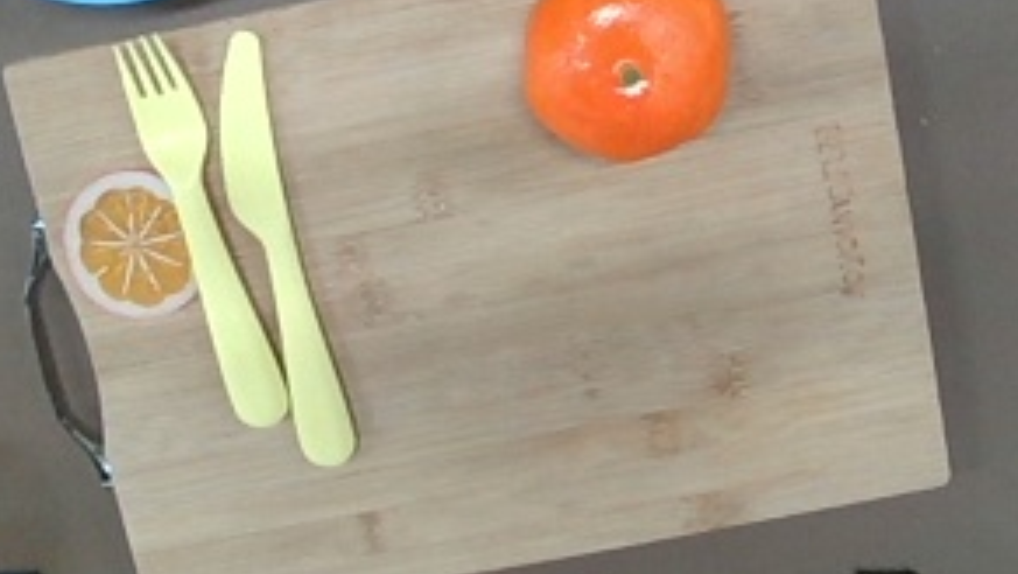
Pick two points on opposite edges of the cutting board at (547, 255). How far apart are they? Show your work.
Actual size: about 32.3 cm
Edges: (84, 343), (903, 189)
Size in pixels = sqrt((903 - 84)^2 + (343 - 189)^2) = 833 px
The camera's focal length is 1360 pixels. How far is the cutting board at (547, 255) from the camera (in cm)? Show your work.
Distance from the camera = focal length * actual size / size in pixels = 1360 * 32.3 / 833 = 52.7 cm
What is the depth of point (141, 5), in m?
0.522
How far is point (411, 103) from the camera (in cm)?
51.4
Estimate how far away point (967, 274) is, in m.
0.537
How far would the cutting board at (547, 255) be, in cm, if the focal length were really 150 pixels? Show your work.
Distance from the camera = focal length * actual size / size in pixels = 150 * 32.3 / 833 = 5.8 cm
